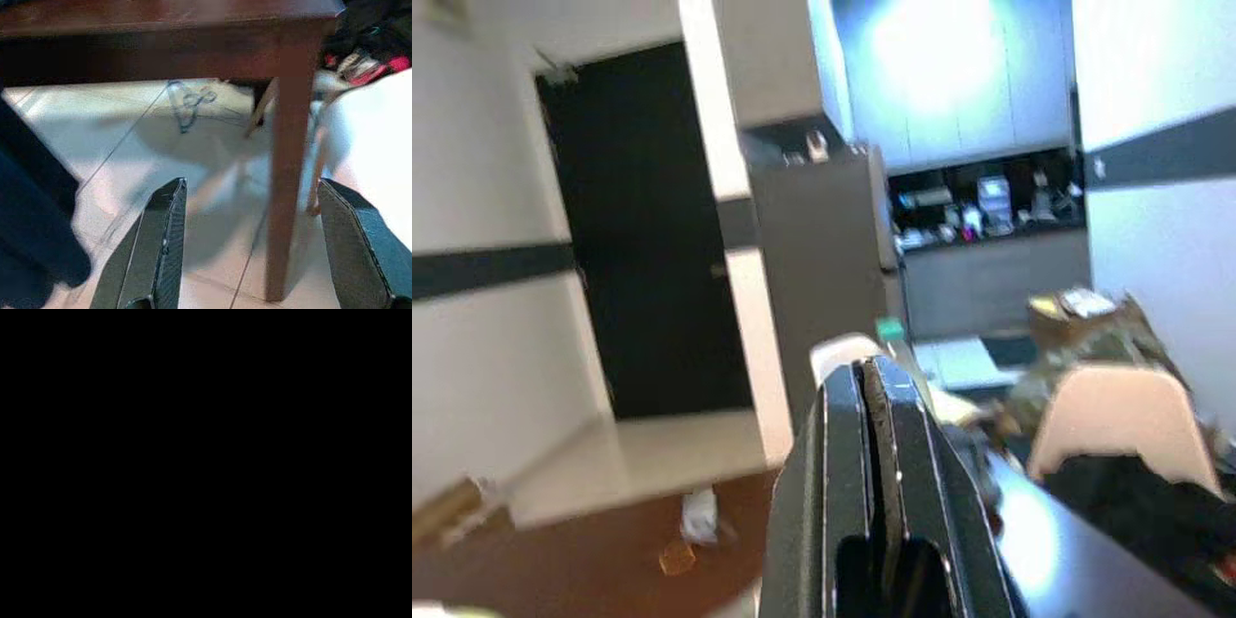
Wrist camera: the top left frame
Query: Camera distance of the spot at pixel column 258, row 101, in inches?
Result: 45.0 inches.
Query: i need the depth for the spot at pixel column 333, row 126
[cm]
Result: 62.8 centimeters.
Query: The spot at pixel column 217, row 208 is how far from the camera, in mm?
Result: 992 millimeters.
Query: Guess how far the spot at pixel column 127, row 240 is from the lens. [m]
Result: 0.084 meters.
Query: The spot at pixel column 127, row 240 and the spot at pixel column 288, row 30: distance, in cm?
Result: 29.8 centimeters.
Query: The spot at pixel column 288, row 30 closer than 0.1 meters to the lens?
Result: Nope.
